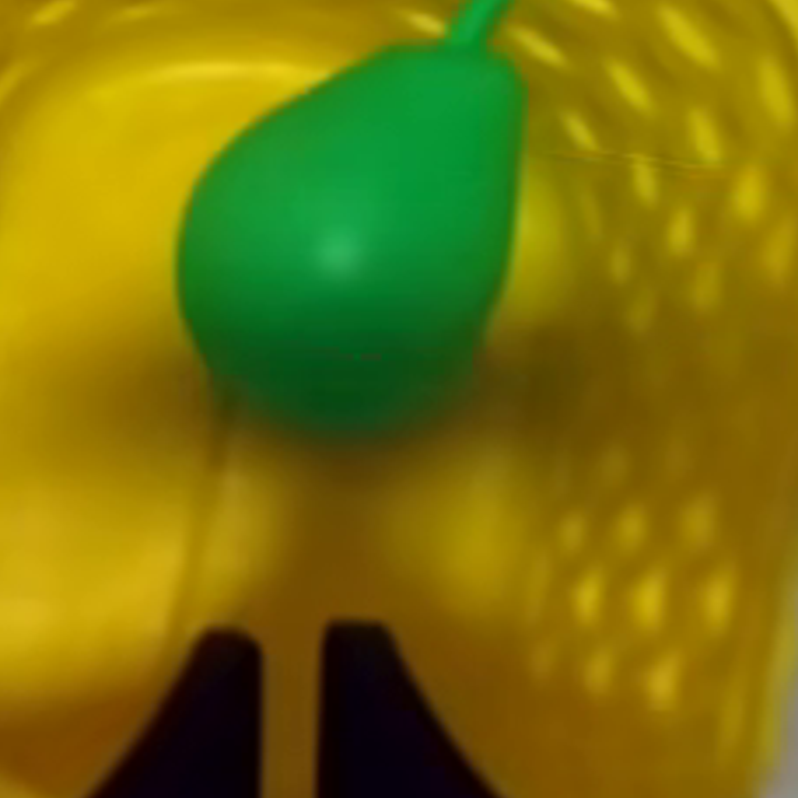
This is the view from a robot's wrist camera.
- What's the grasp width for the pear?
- 7.1 centimetres.
